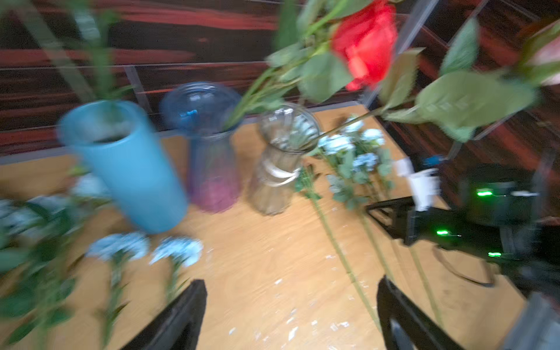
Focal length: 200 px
Q1. How far ahead along the tool axis is the red rose from the TCP?
A1. 5.2 inches

Q2. How should I move, left or right, to get my gripper in line with the red rose?
A2. Right

Q3. Along the gripper frame's vertical axis, how far is the red rose from where the gripper points?
A3. Up: 4.3 inches

